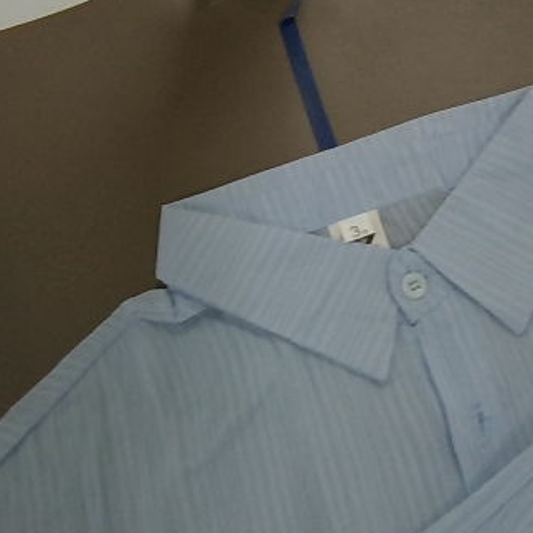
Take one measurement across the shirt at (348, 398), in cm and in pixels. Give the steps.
Actual size: about 18.6 cm
Endpoints: (216, 190), (429, 526)
Size in pixels = sqrt((429 - 216)^2 + (526 - 190)^2) = 398 px
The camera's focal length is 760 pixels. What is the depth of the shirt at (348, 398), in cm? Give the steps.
Depth = focal length * actual size / size in pixels = 760 * 18.6 / 398 = 35.5 cm
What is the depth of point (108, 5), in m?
0.452
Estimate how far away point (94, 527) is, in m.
0.334
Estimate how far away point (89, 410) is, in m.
0.355
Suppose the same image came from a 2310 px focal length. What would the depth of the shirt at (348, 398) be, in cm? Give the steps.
Depth = focal length * actual size / size in pixels = 2310 * 18.6 / 398 = 108.0 cm
